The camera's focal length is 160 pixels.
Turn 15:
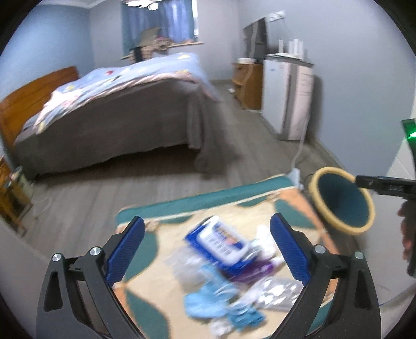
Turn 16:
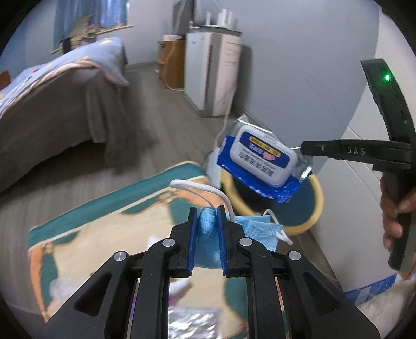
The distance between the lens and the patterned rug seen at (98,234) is 9.7 in.
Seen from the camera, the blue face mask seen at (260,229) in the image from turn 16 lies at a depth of 4.7 in.
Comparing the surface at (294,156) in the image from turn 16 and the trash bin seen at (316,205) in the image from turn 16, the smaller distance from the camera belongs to the surface at (294,156) in the image from turn 16.
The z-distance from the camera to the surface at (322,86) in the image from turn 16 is 18.1 in.
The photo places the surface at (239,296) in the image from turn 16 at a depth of 7.9 in.
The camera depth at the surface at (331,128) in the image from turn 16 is 19.7 in.
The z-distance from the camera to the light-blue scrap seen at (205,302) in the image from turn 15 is 7.8 in.
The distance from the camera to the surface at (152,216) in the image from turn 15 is 15.1 in.
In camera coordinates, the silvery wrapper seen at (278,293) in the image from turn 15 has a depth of 8.9 in.
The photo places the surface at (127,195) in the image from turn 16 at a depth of 12.0 in.
